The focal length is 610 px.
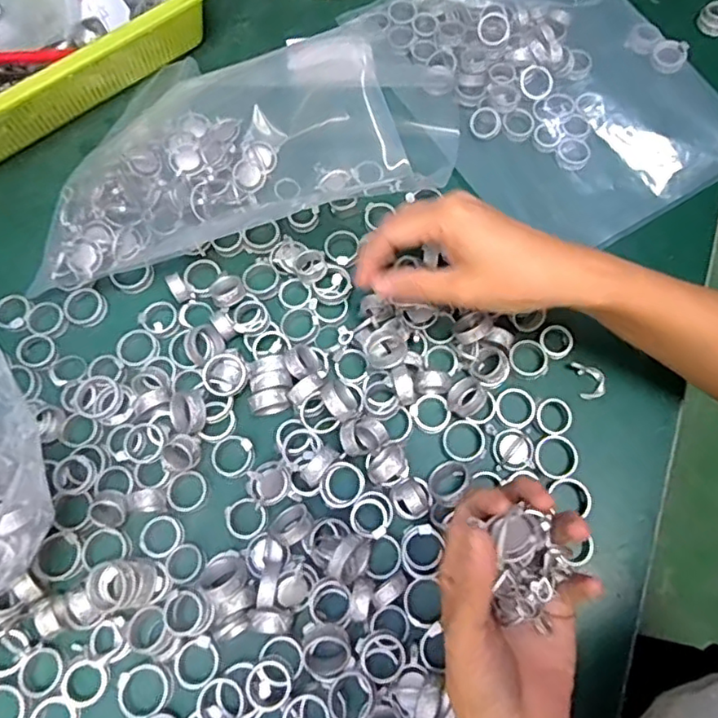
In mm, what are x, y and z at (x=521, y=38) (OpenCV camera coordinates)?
(139, -273, 485)

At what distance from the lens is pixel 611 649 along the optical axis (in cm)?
36.7

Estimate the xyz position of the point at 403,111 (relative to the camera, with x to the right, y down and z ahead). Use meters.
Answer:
(0.037, -0.202, 0.474)

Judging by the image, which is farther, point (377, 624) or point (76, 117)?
point (76, 117)

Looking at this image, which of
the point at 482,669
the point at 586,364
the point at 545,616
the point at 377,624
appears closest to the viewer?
the point at 482,669

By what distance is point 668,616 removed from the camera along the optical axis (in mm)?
1028

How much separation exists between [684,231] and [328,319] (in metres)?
0.280

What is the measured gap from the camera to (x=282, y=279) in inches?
17.40

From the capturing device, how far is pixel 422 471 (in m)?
0.396

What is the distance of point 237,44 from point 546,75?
10.45 inches

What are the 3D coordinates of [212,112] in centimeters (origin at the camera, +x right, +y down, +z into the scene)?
(-11.4, -19.6, 47.3)

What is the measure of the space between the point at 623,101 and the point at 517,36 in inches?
4.32

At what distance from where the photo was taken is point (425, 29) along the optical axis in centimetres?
50.1

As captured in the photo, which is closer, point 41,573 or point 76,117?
point 41,573

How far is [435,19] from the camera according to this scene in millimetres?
503

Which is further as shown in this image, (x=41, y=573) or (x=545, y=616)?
(x=41, y=573)

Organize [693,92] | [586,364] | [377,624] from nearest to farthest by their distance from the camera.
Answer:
1. [377,624]
2. [586,364]
3. [693,92]

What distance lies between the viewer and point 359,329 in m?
0.407

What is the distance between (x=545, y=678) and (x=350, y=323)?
23.6 cm

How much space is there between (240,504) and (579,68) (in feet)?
1.410

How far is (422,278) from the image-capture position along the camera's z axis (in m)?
0.336

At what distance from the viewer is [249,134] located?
46.5cm

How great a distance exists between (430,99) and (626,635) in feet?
1.325
